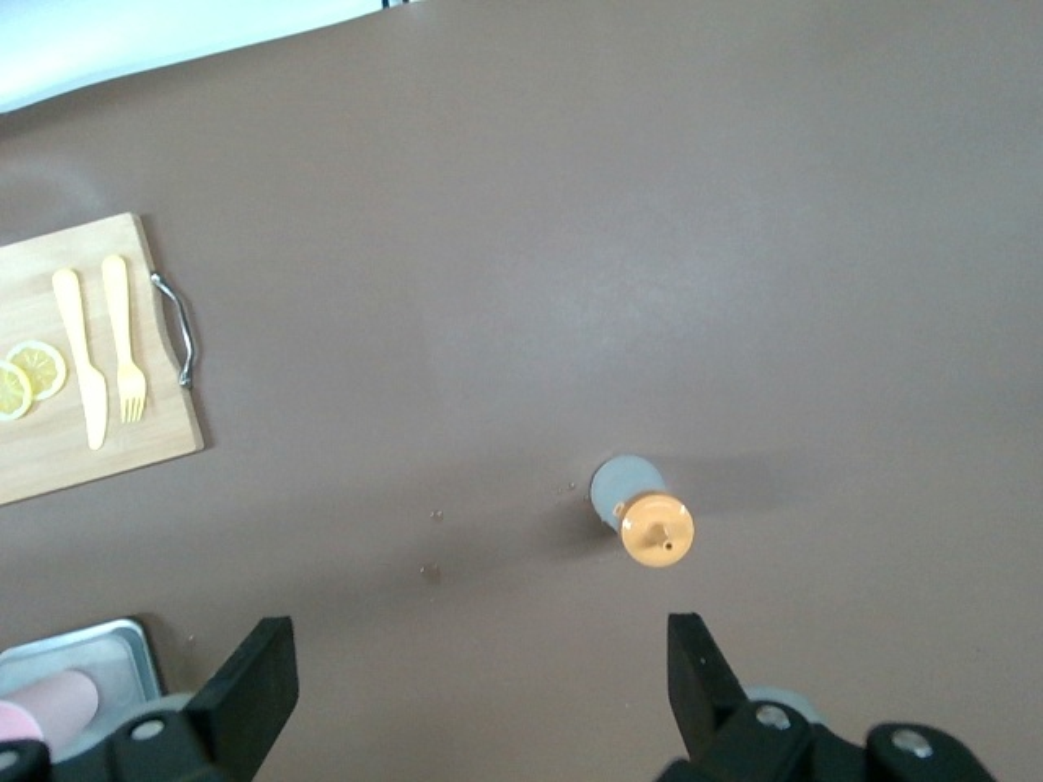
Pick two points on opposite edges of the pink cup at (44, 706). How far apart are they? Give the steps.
Actual size ~ 5.8 cm
Opposite edges: (35, 683), (62, 746)
Size in the image = sqrt((62 - 35)**2 + (746 - 683)**2) = 69 px
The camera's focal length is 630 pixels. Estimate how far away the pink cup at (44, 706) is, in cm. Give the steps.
Depth = focal length * actual size / size in the image = 630 * 5.8 / 69 = 53.0 cm
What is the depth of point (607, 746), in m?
0.62
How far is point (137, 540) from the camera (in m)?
0.62
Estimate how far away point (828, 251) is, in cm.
59.9
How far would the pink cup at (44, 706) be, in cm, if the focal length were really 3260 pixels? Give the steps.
Depth = focal length * actual size / size in the image = 3260 * 5.8 / 69 = 274.0 cm
